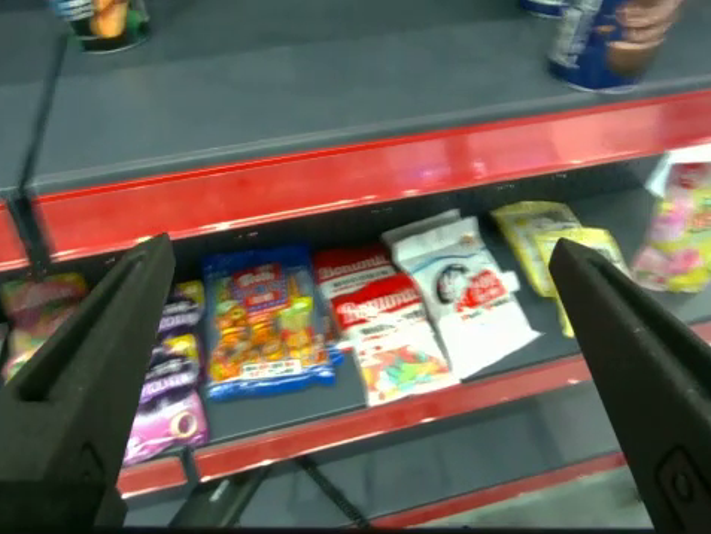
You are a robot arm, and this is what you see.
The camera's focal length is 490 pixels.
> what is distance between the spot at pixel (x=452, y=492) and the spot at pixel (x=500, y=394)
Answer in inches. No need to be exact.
roughly 14 inches
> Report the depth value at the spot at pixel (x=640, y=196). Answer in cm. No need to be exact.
About 91 centimeters.
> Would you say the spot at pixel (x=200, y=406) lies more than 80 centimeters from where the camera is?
no
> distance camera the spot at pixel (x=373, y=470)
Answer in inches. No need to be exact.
37 inches, roughly.
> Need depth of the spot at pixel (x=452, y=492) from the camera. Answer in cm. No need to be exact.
Maybe 94 centimeters.
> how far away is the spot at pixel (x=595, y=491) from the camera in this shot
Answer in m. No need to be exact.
1.03 meters, roughly.
